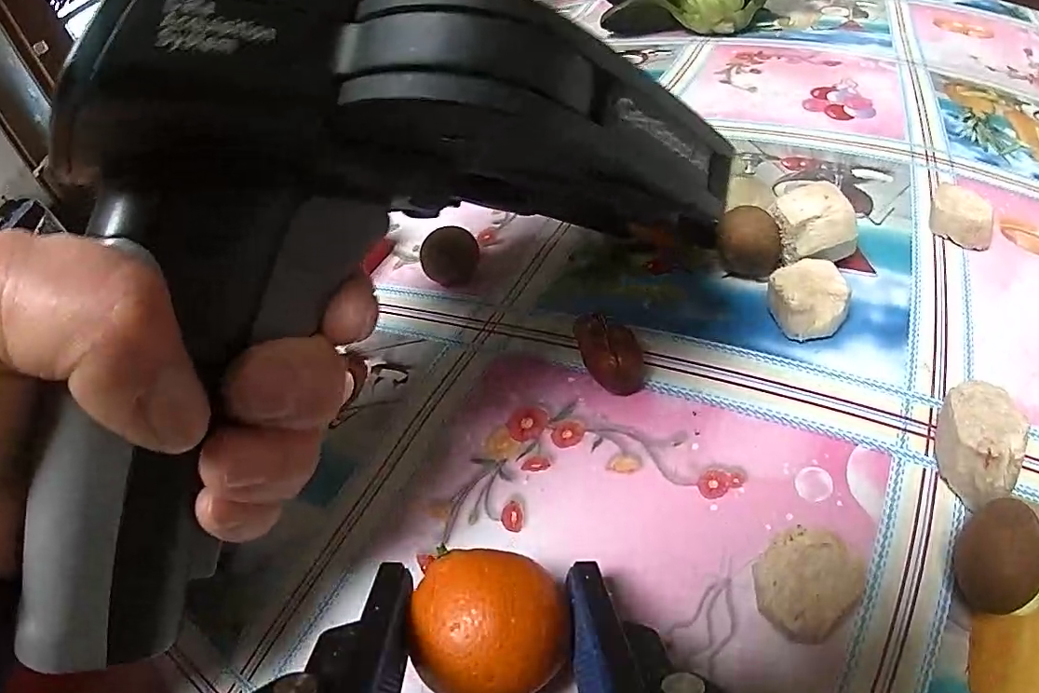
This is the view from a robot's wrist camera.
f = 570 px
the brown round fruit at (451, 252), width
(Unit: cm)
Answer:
Approx. 2.3cm.
